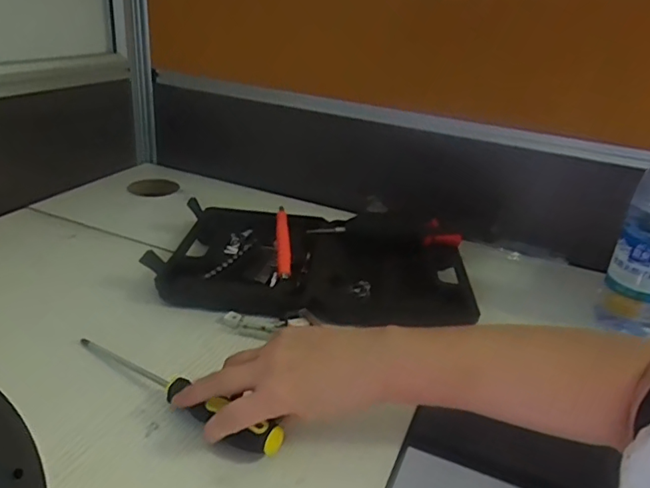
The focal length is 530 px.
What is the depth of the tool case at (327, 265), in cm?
62.8
